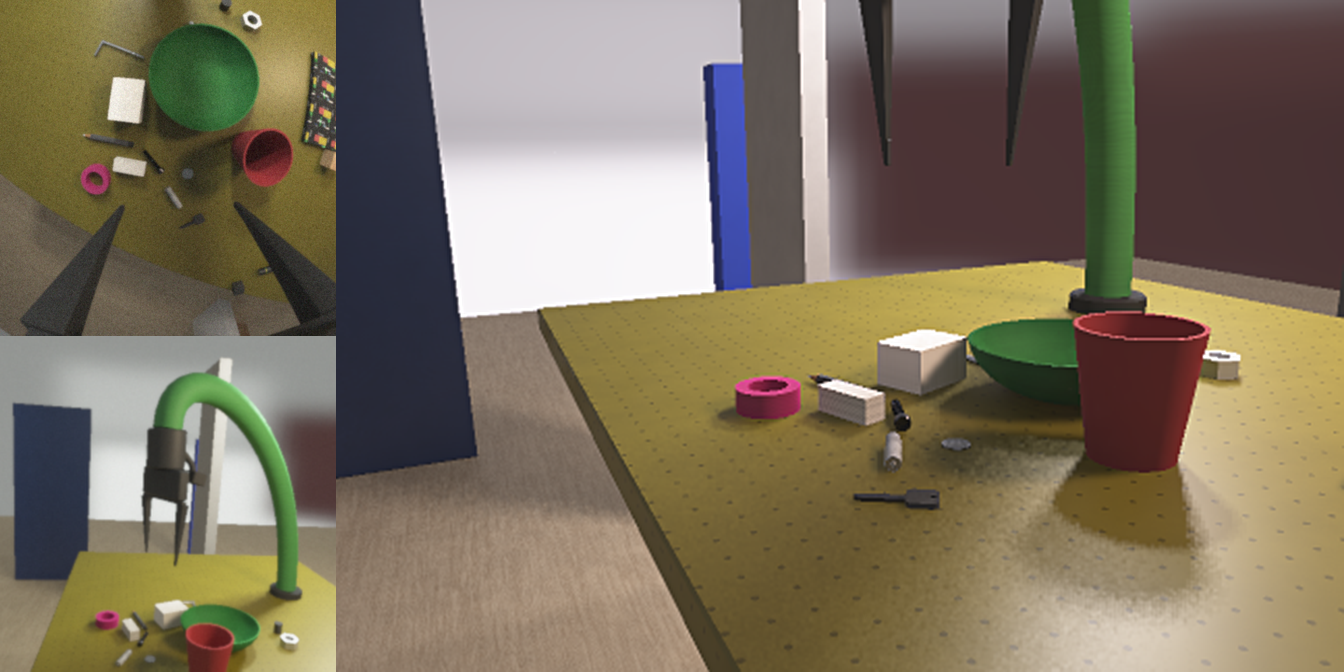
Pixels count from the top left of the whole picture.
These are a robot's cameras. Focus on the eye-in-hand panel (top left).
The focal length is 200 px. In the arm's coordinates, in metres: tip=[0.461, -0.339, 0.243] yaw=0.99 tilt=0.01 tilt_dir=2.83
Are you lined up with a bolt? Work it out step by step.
Bolt: pixel (153, 162)
Spot straight below the gripper: (172, 156)
Gap right in the image ≈ -0.031 m
Gap up in the image ≈ -0.007 m
Image right, in the arm's axes = (cos(yaw), sin(yaw)) = (cos(0.99), sin(0.99)) = (0.549, 0.836)
Image up, in the arm's axes = (-sin(yaw), cos(yaw)) = (-0.836, 0.549)
Move = gap right × image right + gap up × image up = -0.031 × (0.549, 0.836) + (-0.007) × (-0.836, 0.549) = (-0.011, -0.030) m
New position = tip + move = (0.461, -0.339) + (-0.011, -0.030) = (0.450, -0.369) m
Distance to move = √((-0.011)² + (-0.030)²) = 0.032 m
Lined up (within 0.02 m)? 0.032 ≥ 0.02, so no
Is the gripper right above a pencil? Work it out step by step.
Pencil: pixel (110, 140)
Spot straight below the gripper: (172, 156)
Gap right in the image ≈ -0.102 m
Gap up in the image ≈ 0.033 m
Image right, in the arm's axes = (cos(yaw), sin(yaw)) = (cos(0.99), sin(0.99)) = (0.549, 0.836)
Image up, in the arm's axes = (-sin(yaw), cos(yaw)) = (-0.836, 0.549)
Move = gap right × image right + gap up × image up = -0.102 × (0.549, 0.836) + 0.033 × (-0.836, 0.549) = (-0.084, -0.067) m
New position = tip + move = (0.461, -0.339) + (-0.084, -0.067) = (0.377, -0.406) m
Distance to move = √((-0.084)² + (-0.067)²) = 0.107 m
Lined up (within 0.02 m)? 0.107 ≥ 0.02, so no
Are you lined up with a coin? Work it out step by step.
Coin: pixel (188, 173)
Spot straight below the gripper: (172, 156)
Gap right in the image ≈ 0.026 m
Gap up in the image ≈ -0.029 m
Image right, in the arm's axes = (cos(yaw), sin(yaw)) = (cos(0.99), sin(0.99)) = (0.549, 0.836)
Image up, in the arm's axes = (-sin(yaw), cos(yaw)) = (-0.836, 0.549)
Move = gap right × image right + gap up × image up = 0.026 × (0.549, 0.836) + (-0.029) × (-0.836, 0.549) = (0.039, 0.006) m
New position = tip + move = (0.461, -0.339) + (0.039, 0.006) = (0.500, -0.333) m
Distance to move = √(0.039² + 0.006²) = 0.039 m
Lined up (within 0.02 m)? 0.039 ≥ 0.02, so no
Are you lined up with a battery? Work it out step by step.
Battery: pixel (173, 197)
Spot straight below the gripper: (172, 156)
Gap right in the image ≈ 0.000 m
Gap up in the image ≈ -0.069 m
Image right, in the arm's axes = (cos(yaw), sin(yaw)) = (cos(0.99), sin(0.99)) = (0.549, 0.836)
Image up, in the arm's axes = (-sin(yaw), cos(yaw)) = (-0.836, 0.549)
Move = gap right × image right + gap up × image up = 0.000 × (0.549, 0.836) + (-0.069) × (-0.836, 0.549) = (0.058, -0.038) m
New position = tip + move = (0.461, -0.339) + (0.058, -0.038) = (0.519, -0.377) m
Distance to move = √(0.058² + (-0.038)²) = 0.069 m
Lined up (within 0.02 m)? 0.069 ≥ 0.02, so no
